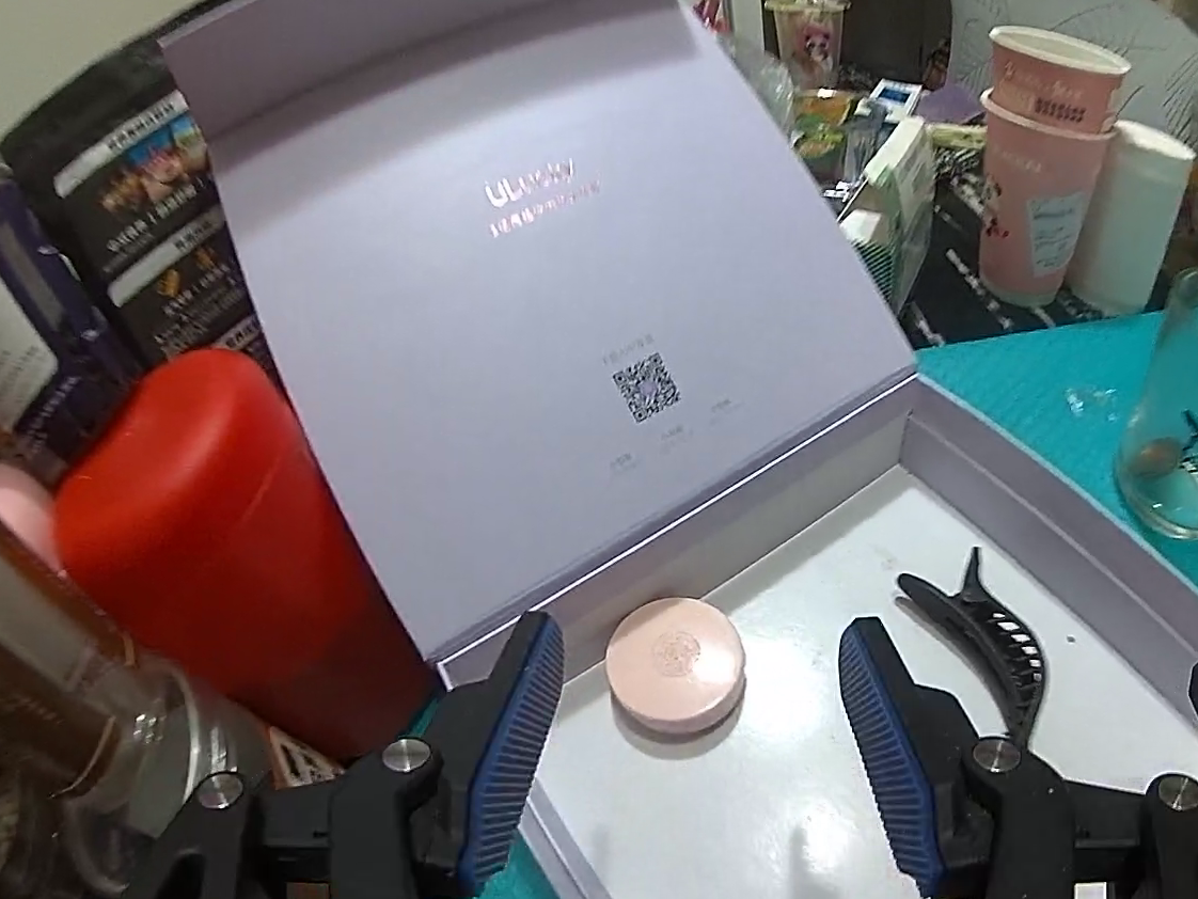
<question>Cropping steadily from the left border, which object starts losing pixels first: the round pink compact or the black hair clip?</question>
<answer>the round pink compact</answer>
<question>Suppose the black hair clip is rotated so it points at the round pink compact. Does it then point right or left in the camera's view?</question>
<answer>left</answer>
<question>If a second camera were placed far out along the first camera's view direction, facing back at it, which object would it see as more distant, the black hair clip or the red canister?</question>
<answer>the red canister</answer>
